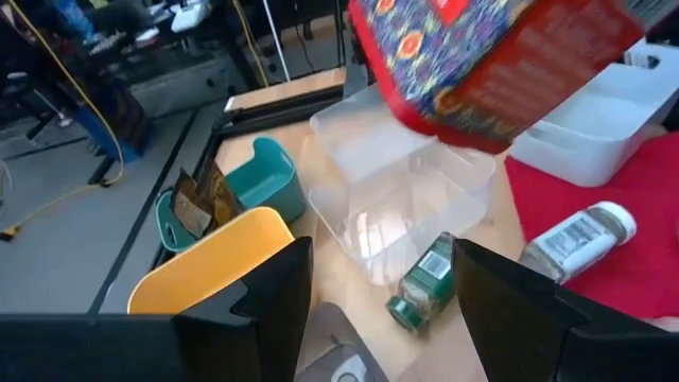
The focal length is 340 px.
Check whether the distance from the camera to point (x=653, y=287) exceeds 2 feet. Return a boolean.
false
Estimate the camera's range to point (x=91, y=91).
7.8 feet
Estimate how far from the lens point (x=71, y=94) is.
7.5 feet
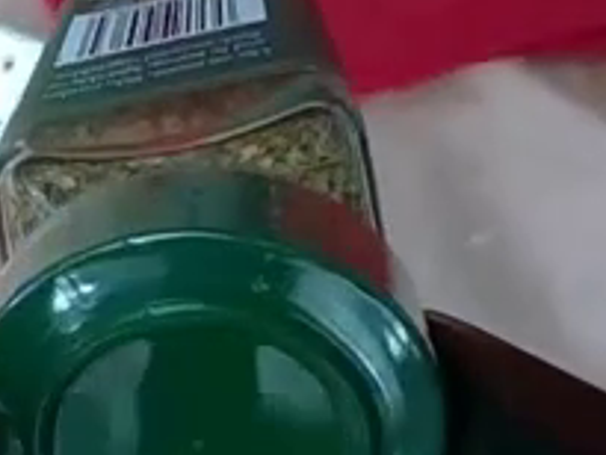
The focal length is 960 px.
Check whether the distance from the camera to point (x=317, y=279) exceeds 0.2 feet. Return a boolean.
true
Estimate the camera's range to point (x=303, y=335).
0.3 feet
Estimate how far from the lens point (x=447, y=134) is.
0.8 feet
